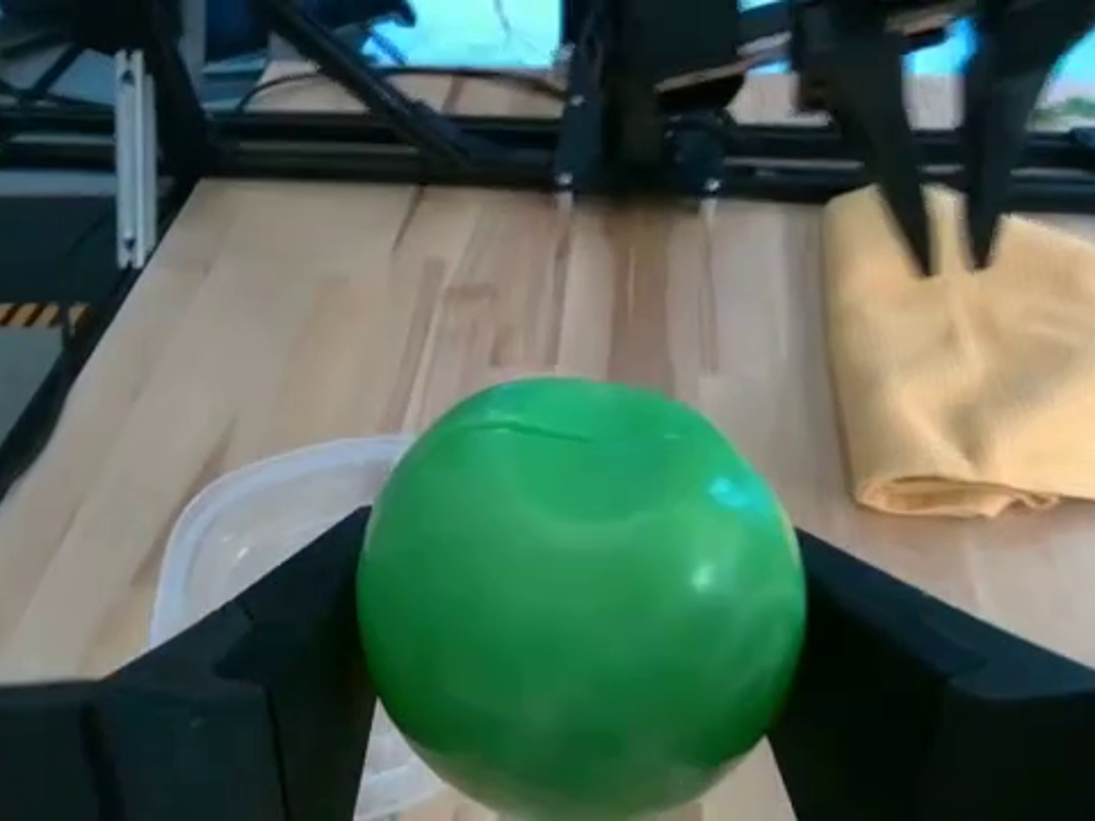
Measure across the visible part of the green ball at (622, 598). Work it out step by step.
Actual size ~ 4.6 cm
Edges: (359, 598), (804, 598)
Apparent size = 804 - 359 = 445 px
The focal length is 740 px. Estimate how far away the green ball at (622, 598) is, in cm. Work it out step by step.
Distance from the camera = focal length * actual size / apparent size = 740 * 4.6 / 445 = 7.6 cm
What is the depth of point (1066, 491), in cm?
37.2
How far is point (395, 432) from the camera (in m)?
0.44
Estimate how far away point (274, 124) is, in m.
0.61
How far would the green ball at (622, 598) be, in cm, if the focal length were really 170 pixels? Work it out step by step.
Distance from the camera = focal length * actual size / apparent size = 170 * 4.6 / 445 = 1.8 cm
